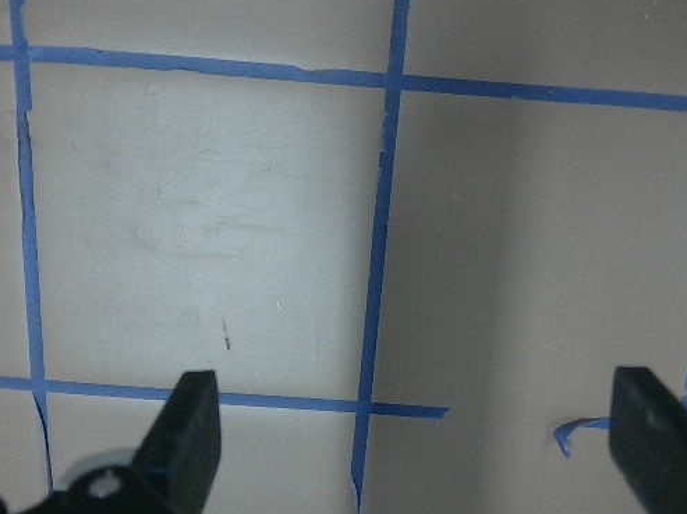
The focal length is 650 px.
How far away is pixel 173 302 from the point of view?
1.549 feet

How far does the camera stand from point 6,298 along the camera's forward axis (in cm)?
47.5

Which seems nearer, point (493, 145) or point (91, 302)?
point (493, 145)

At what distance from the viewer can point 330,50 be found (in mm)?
413

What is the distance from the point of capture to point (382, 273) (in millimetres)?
459

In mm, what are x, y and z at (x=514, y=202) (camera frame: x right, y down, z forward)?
(117, -37, 439)

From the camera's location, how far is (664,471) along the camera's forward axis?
4.65 inches

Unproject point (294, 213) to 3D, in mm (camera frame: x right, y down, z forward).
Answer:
(-33, -30, 448)

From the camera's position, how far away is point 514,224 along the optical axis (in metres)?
0.444

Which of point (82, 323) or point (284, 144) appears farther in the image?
point (82, 323)

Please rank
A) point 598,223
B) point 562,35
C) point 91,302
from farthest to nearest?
point 91,302
point 598,223
point 562,35

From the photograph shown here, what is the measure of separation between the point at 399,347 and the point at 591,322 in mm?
139

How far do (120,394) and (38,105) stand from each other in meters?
0.216

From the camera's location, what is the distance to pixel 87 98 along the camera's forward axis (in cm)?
42.8

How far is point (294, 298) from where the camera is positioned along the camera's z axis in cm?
46.8

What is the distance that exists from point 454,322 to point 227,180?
18.8 centimetres

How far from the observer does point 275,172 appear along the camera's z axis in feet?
1.441

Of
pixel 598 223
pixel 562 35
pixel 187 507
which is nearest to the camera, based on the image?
pixel 187 507

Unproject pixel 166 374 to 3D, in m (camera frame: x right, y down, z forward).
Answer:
(-0.130, 0.086, 0.490)

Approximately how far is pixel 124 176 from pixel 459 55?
23.6 cm

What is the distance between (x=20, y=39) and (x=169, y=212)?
0.143 metres

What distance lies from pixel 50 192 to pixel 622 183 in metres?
0.388
